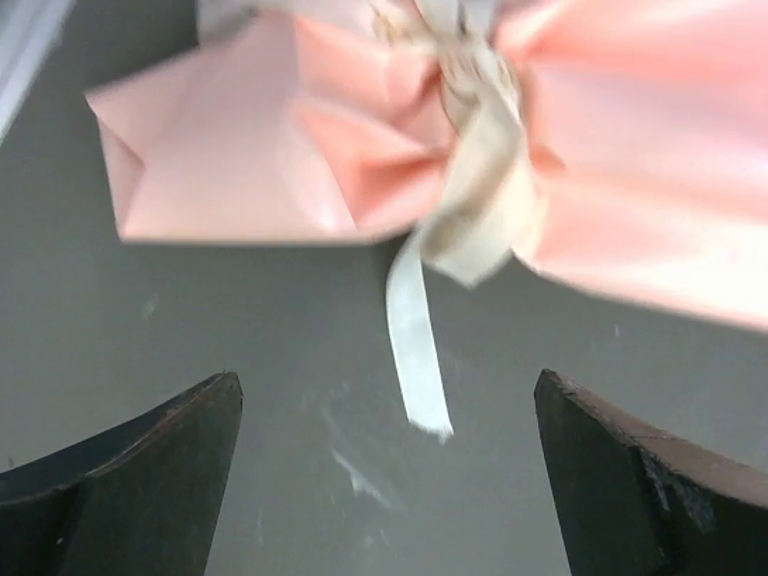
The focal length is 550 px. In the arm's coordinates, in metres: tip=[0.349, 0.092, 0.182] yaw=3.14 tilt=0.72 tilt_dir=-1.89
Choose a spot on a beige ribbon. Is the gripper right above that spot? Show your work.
Beige ribbon: at (464, 241)
Where the gripper would land: (311, 298)
Error right in the picture ≈ 0.068 m
Error up in the picture ≈ 0.032 m
Picture right, in the arm's axes = (cos(yaw), sin(yaw)) = (cos(3.14), sin(3.14)) = (-1.000, 0.002)
Picture up, in the arm's axes = (-sin(yaw), cos(yaw)) = (-0.002, -1.000)
Move = error right · picture right + error up · picture up = 0.068 · (-1.000, 0.002) + 0.032 · (-0.002, -1.000) = (-0.068, -0.032) m
Goal = tip + move = (0.349, 0.092) + (-0.068, -0.032) = (0.281, 0.060) m
Distance to move = √((-0.068)² + (-0.032)²) = 0.075 m
Lined up (within 0.02 m)? 0.075 ≥ 0.02, so no
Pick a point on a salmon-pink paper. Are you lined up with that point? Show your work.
Salmon-pink paper: at (674, 107)
Where the gripper would land: (311, 298)
Error right in the picture ≈ 0.136 m
Error up in the picture ≈ 0.087 m
Picture right, in the arm's axes = (cos(yaw), sin(yaw)) = (cos(3.14), sin(3.14)) = (-1.000, 0.002)
Picture up, in the arm's axes = (-sin(yaw), cos(yaw)) = (-0.002, -1.000)
Move = error right · picture right + error up · picture up = 0.136 · (-1.000, 0.002) + 0.087 · (-0.002, -1.000) = (-0.136, -0.087) m
Goal = tip + move = (0.349, 0.092) + (-0.136, -0.087) = (0.213, 0.005) m
Distance to move = √((-0.136)² + (-0.087)²) = 0.161 m
Lined up (within 0.02 m)? 0.161 ≥ 0.02, so no
